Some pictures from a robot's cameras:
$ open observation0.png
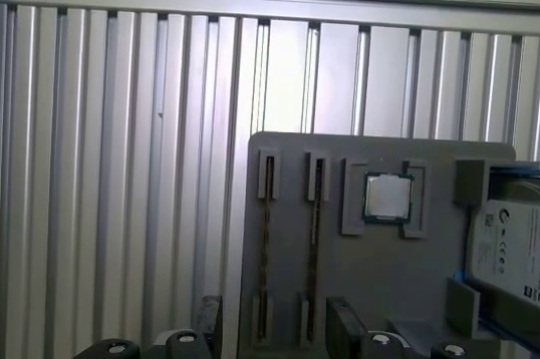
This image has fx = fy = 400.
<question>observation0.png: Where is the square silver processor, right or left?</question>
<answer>Right.</answer>
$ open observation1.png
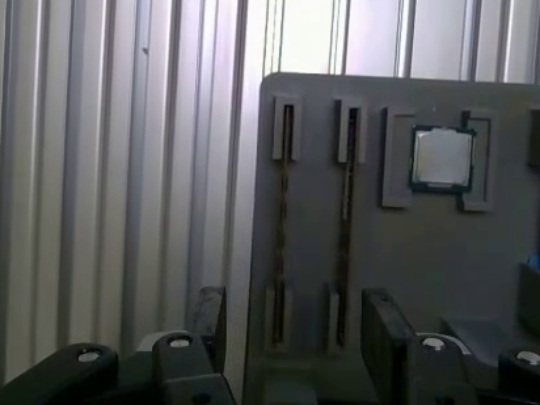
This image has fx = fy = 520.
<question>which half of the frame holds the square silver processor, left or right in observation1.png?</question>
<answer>Right.</answer>
